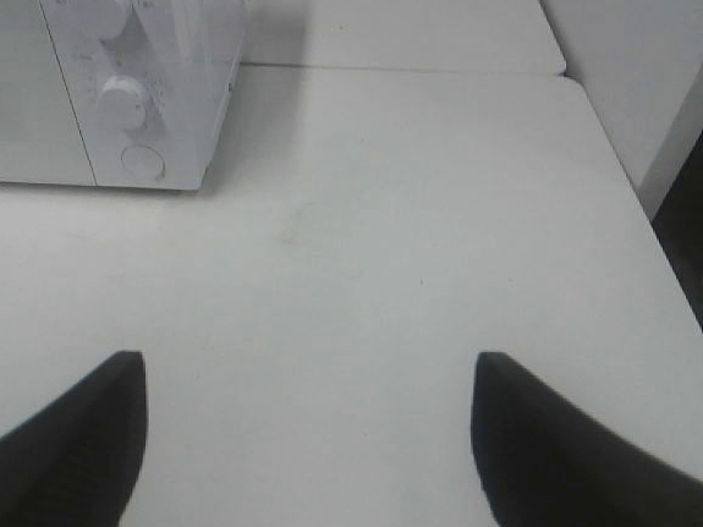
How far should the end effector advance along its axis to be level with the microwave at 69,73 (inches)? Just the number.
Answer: 15.1
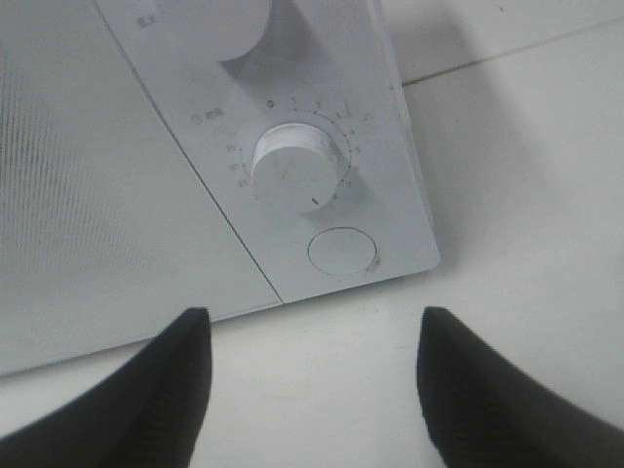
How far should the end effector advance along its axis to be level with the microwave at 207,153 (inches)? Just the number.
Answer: 4.6
